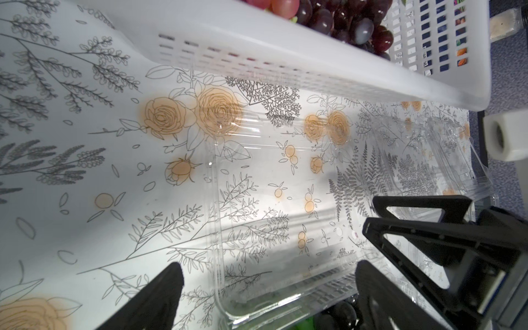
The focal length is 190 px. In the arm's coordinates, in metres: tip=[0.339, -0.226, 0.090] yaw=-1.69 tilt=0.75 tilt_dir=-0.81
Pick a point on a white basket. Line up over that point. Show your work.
White basket: pixel (222, 37)
Spot straight below the gripper: (223, 235)
Error right in the picture ~ -0.036 m
Error up in the picture ~ 0.082 m
Picture right, in the arm's axes = (cos(yaw), sin(yaw)) = (cos(-1.69), sin(-1.69)) = (-0.119, -0.993)
Picture up, in the arm's axes = (-sin(yaw), cos(yaw)) = (0.993, -0.119)
Move = error right * picture right + error up * picture up = -0.036 * (-0.119, -0.993) + 0.082 * (0.993, -0.119) = (0.086, 0.026) m
Target = tip + move = (0.339, -0.226) + (0.086, 0.026) = (0.425, -0.200) m
Distance to move = sqrt(0.086**2 + 0.026**2) = 0.090 m
Already lined up (within 0.02 m)? 0.090 >= 0.02, so no
